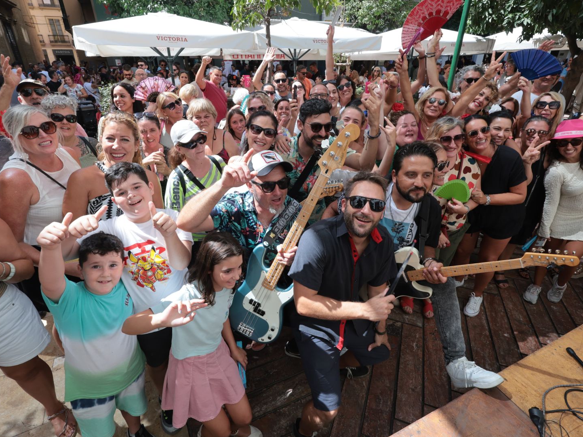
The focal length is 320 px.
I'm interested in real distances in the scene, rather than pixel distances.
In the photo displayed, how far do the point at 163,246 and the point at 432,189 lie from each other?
2.54 metres

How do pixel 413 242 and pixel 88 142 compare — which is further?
pixel 88 142

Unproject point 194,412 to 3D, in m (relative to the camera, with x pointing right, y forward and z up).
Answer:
(-0.65, 2.20, -1.30)

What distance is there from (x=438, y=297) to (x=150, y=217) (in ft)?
8.07

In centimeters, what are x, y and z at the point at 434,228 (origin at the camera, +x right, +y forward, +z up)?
(129, 292, -9)

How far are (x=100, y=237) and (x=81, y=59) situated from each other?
1557 inches

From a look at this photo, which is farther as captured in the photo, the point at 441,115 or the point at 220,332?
the point at 441,115

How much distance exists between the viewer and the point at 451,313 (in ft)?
9.10

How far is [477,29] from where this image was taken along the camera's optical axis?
28.3 feet

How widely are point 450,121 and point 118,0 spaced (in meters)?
18.6

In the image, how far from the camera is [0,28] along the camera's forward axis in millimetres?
21973

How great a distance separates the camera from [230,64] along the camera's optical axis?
17726 mm

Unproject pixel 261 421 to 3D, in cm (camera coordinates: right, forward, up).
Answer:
(-24, 264, -163)

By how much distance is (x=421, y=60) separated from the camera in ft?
17.3

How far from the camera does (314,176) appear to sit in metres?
3.15

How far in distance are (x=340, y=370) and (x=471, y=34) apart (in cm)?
1237

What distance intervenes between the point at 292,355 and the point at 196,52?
34.6 ft

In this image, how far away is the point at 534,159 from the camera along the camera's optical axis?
3362 millimetres

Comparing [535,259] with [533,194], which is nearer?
[535,259]

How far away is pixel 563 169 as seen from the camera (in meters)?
3.36

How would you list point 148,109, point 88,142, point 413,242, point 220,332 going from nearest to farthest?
point 220,332 → point 413,242 → point 88,142 → point 148,109

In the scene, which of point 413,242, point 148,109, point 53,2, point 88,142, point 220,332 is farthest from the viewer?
point 53,2

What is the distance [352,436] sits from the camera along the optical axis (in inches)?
98.8
